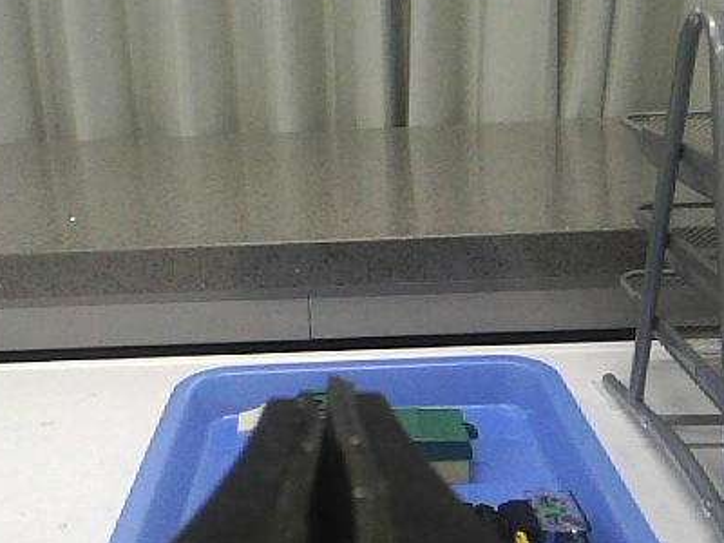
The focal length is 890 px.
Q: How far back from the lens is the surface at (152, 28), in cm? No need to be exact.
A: 121 cm
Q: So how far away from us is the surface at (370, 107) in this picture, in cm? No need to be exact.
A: 123 cm
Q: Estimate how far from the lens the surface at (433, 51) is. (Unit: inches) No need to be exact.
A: 48 in
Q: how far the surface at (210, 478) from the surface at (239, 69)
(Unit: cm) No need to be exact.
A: 81 cm
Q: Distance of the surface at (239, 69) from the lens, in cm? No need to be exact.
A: 124 cm
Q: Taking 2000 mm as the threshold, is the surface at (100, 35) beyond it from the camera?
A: No
